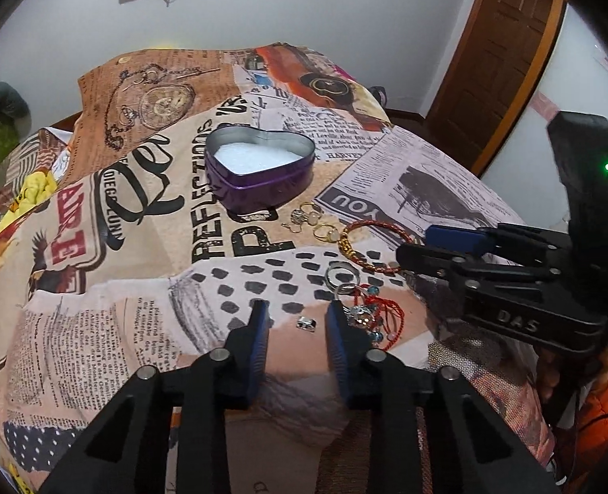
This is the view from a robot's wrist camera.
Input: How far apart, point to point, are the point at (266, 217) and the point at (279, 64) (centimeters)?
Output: It comes to 64.2 cm.
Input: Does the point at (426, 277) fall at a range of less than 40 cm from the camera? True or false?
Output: true
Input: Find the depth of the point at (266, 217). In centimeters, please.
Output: Somewhere near 18.6 cm.
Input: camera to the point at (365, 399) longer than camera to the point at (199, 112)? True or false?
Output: false
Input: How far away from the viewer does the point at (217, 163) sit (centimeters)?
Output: I'd estimate 17.0 cm.
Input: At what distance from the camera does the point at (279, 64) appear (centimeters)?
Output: That's 57.5 cm.
